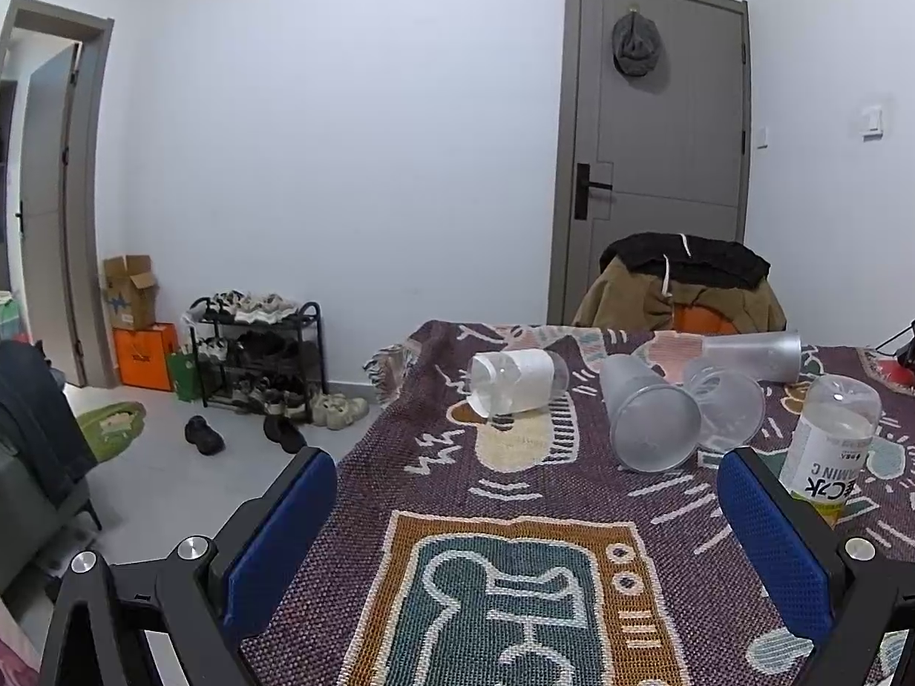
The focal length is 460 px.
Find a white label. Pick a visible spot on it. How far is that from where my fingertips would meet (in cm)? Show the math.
Where the fingertips would meet: at (523, 436), depth ≈ 13.1 cm
White label: at (523, 387), depth ≈ 47.1 cm
Forward = object depth − fingertip depth = 47.1 − 13.1 = 34.0 cm
Right of the fingertips ≈ 0.0 cm
Down from the fingertips ≈ 3.8 cm
Total distance = √(forward² + right² + down²) = √(34.0² + 0.0² + 3.8²) = 34.2 cm
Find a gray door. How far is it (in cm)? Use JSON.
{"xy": [658, 136], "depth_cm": 175.8}
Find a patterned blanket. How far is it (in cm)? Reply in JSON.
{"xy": [513, 610], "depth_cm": 22.9}
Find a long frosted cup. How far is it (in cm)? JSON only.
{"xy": [755, 354], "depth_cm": 59.4}
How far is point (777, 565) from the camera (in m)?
0.072
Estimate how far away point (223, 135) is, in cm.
165.8
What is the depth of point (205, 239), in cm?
177.6
